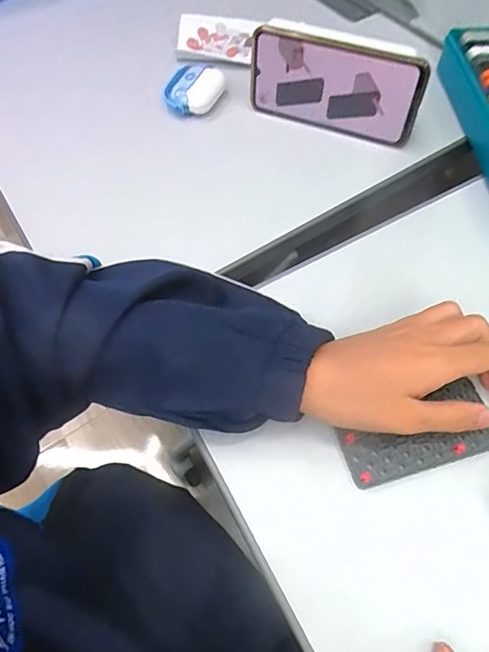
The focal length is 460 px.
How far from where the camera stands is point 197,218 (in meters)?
1.202

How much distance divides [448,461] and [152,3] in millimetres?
811

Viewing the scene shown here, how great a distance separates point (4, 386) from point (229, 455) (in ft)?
0.501

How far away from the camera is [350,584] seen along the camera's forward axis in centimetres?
27.3

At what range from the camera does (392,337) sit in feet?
0.927

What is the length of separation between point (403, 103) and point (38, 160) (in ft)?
2.807

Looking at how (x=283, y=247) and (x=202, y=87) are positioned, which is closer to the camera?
(x=283, y=247)

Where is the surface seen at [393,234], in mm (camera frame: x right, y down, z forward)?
(128, -78, 391)

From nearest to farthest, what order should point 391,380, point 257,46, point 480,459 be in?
point 391,380 < point 480,459 < point 257,46

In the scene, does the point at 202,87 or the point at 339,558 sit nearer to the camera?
the point at 339,558

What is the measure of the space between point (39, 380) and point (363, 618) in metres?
0.250

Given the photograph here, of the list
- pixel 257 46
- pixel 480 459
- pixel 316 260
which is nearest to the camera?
pixel 480 459

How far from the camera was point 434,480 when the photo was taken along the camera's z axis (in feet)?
0.947

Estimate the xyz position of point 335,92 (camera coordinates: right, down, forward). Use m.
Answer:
(0.085, -0.217, 0.425)

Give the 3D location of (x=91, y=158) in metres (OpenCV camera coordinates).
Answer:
(-0.346, -0.376, 1.029)

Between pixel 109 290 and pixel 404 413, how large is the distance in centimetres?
20.2

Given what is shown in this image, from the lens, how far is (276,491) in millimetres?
296

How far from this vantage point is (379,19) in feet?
1.847

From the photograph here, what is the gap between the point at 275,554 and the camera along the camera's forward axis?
0.288 m

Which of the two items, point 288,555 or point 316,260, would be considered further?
point 316,260

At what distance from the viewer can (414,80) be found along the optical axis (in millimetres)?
388

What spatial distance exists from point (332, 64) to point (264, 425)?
32.6cm

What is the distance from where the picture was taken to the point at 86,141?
0.978m
